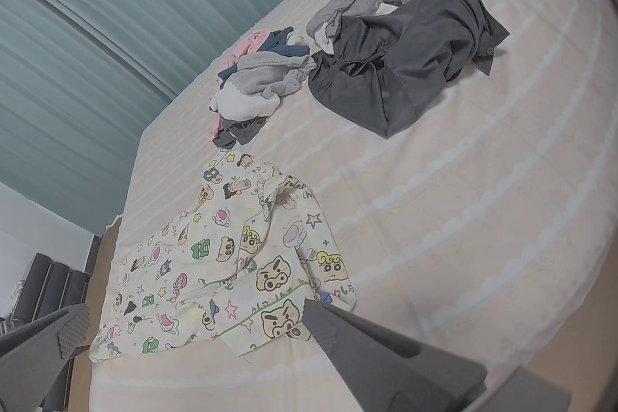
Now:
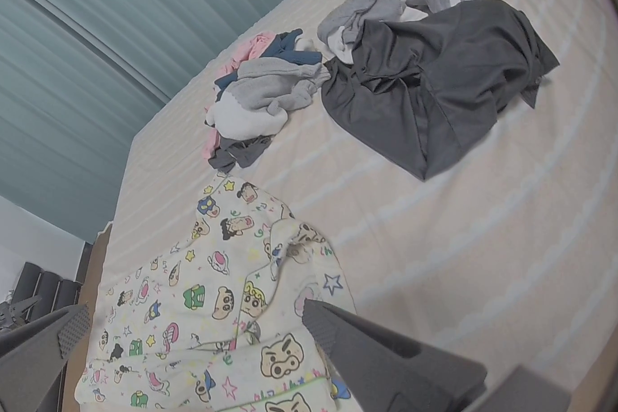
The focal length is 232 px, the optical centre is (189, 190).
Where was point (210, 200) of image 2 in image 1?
[214, 170]
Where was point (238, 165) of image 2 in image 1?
[238, 142]
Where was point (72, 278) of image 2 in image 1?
[82, 269]
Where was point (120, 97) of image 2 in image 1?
[130, 94]
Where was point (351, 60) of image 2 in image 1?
[332, 51]
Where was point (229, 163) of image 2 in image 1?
[231, 141]
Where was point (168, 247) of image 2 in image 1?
[177, 214]
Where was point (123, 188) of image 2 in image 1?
[134, 176]
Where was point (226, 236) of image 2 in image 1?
[227, 196]
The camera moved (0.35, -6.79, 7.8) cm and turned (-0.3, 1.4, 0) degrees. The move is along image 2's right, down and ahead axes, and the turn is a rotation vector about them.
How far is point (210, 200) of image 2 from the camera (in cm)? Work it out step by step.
In image 1: (214, 170)
Lens distortion: small
Corrected for the turn = (214, 170) rotated by (0.3, -1.4, 0) degrees = (208, 169)
Shift in y = 169 - 200 = -31 px
Pixels from centre = 169 - 190 = -21 px
Depth = (focal length * move down - pixels from centre * move ahead) / shift = (232 * (-6.79) - (-21) * 7.8) / (-31) = (-1575.28 - (-163.8)) / (-31) = -1411.48 / (-31) = 45.5 cm
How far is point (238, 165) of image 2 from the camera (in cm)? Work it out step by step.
In image 1: (238, 142)
Lens distortion: small
Corrected for the turn = (238, 142) rotated by (0.3, -1.4, 0) degrees = (232, 141)
Shift in y = 141 - 165 = -24 px
Pixels from centre = 141 - 190 = -49 px
Depth = (focal length * move down - pixels from centre * move ahead) / shift = (232 * (-6.79) - (-49) * 7.8) / (-24) = (-1575.28 - (-382.2)) / (-24) = -1193.08 / (-24) = 49.7 cm
